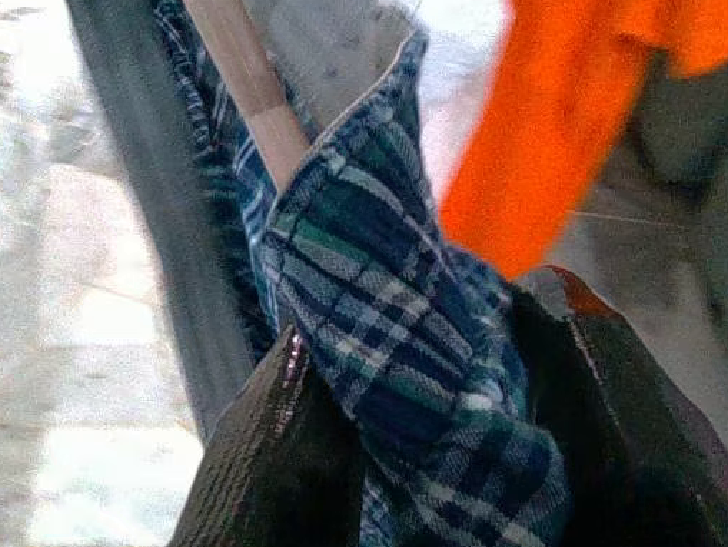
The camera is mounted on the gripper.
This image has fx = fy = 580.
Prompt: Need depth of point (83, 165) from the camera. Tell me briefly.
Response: 43.6 in, roughly.

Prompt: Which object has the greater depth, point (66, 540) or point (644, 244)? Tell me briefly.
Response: point (644, 244)

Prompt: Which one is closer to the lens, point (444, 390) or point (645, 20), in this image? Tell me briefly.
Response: Going with point (444, 390).

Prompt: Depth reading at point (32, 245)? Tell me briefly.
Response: About 39.2 in from the camera.

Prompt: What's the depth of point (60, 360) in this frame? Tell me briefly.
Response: 34.4 in.

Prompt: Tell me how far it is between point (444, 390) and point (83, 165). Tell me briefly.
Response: They're about 46.8 in apart.

